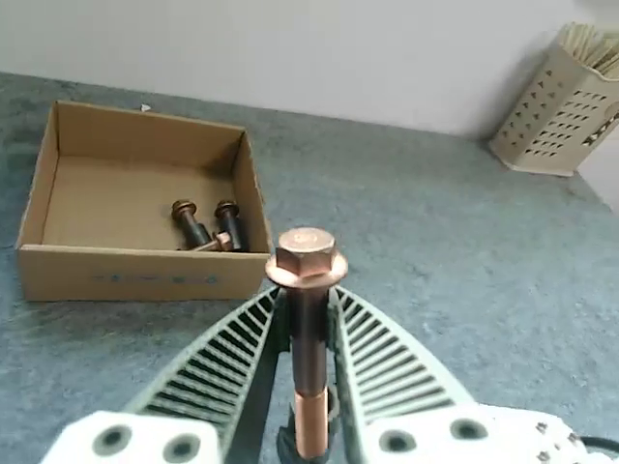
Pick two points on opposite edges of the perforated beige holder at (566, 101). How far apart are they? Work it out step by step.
Physical span ≈ 15.9 cm
Edge pixels: (528, 171), (595, 71)
Span in the image = √((595 − 528)² + (171 − 71)²) = 120 px
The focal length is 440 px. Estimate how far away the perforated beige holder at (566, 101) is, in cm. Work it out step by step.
Depth = focal length × physical span / span in the image = 440 × 15.9 / 120 = 58.3 cm
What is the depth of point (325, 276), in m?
0.11
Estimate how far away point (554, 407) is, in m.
0.37
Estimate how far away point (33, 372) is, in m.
0.25
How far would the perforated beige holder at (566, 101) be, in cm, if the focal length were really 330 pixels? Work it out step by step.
Depth = focal length × physical span / span in the image = 330 × 15.9 / 120 = 43.7 cm
